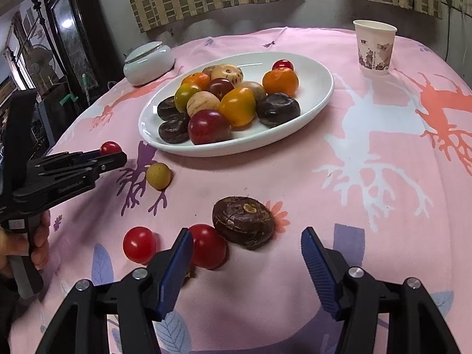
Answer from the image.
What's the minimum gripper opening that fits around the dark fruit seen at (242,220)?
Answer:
4.3 centimetres
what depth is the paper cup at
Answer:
21.3 centimetres
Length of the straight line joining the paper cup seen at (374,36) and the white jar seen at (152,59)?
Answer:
46.0 centimetres
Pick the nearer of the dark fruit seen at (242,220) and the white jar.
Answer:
The dark fruit
